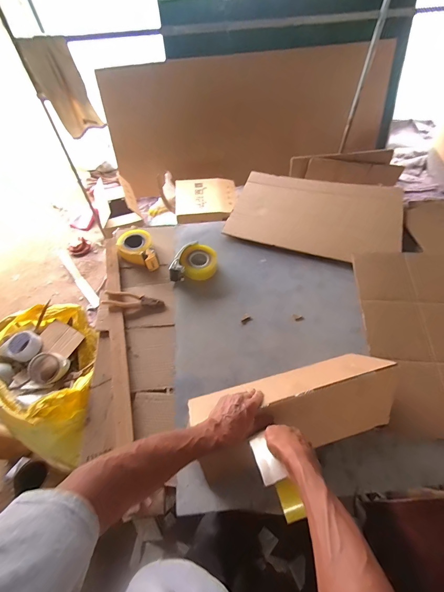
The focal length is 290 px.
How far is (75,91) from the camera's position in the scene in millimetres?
1295

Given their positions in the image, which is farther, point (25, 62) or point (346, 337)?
point (25, 62)

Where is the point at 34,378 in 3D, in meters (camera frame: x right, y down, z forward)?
(-0.563, 0.249, 0.882)

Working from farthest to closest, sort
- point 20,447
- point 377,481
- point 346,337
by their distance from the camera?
1. point 20,447
2. point 346,337
3. point 377,481

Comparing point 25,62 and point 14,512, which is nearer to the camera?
point 14,512

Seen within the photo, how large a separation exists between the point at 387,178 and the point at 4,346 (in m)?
2.102

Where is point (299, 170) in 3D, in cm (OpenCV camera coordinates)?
(46.4, -75.4, 175.9)

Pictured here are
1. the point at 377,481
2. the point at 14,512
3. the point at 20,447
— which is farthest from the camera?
the point at 20,447

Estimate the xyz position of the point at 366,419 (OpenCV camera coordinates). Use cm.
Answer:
(33.9, 29.1, 69.1)

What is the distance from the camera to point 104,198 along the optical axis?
6.403 feet

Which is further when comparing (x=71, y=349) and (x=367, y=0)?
(x=367, y=0)

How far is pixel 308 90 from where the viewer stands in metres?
2.113

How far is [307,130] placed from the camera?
2329 millimetres

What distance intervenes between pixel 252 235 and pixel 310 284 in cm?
27.6

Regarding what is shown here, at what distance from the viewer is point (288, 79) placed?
2067 millimetres

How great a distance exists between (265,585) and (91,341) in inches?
43.26

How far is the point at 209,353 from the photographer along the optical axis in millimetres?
867

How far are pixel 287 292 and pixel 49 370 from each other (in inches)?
31.79

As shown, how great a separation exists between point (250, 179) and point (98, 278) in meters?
1.158

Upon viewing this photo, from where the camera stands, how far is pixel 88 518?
1.008 ft

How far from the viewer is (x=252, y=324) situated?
0.910 meters

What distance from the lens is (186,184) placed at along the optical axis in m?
1.992

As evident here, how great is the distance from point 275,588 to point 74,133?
2.119 meters
